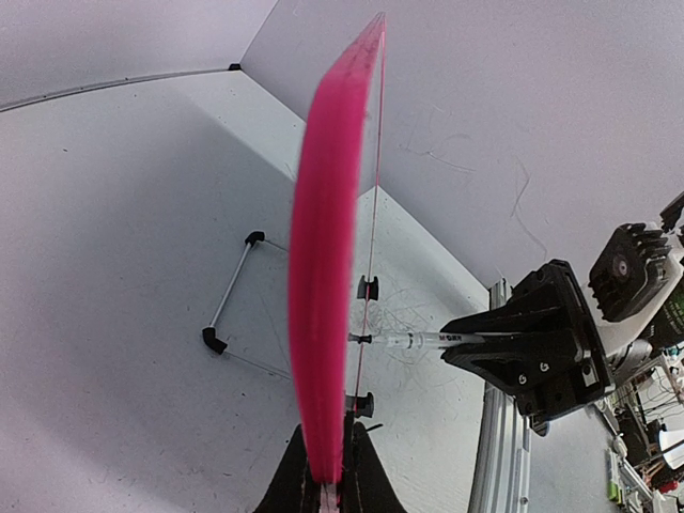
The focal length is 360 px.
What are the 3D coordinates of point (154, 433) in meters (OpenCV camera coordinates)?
(-0.128, 0.132, 0.217)

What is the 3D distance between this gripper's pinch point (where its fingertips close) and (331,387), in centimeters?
5.6

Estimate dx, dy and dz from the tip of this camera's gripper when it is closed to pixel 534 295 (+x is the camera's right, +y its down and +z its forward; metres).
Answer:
(0.127, -0.023, 0.111)

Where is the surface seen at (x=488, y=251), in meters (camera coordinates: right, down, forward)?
(0.324, 0.004, 0.709)

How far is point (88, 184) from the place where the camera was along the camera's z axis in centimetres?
30.7

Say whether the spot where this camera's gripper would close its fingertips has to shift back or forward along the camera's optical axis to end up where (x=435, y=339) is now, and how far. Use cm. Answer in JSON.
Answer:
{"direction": "forward", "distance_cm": 10.0}

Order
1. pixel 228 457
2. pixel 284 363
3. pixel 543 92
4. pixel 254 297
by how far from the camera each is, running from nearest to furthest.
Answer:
pixel 228 457 → pixel 284 363 → pixel 254 297 → pixel 543 92

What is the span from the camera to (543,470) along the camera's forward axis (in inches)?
17.13

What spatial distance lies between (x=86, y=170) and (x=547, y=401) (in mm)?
457

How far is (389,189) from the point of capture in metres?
0.741

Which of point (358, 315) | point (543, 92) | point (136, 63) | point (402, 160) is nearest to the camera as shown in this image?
point (358, 315)

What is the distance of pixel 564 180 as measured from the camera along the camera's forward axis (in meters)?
0.586

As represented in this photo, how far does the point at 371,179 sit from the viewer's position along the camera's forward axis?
2.352 ft

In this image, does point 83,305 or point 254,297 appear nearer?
point 83,305

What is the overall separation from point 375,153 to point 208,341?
54.6cm

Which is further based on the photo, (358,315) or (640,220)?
(640,220)

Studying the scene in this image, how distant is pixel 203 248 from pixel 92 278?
0.121 meters

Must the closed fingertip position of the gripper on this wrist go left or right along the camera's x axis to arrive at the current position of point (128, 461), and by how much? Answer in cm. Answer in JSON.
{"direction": "left", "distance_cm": 13.9}

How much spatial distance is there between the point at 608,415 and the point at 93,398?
1111 mm

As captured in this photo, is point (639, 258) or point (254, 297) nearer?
point (639, 258)

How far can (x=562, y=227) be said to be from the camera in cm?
62.3

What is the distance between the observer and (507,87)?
1.852 ft

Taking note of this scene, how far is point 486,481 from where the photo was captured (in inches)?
14.03

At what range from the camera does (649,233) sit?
0.134 metres

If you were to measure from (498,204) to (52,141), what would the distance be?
72.7 cm

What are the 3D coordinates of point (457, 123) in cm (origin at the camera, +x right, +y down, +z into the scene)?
(23.5, -23.8, 63.1)

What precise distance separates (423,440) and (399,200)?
0.495m
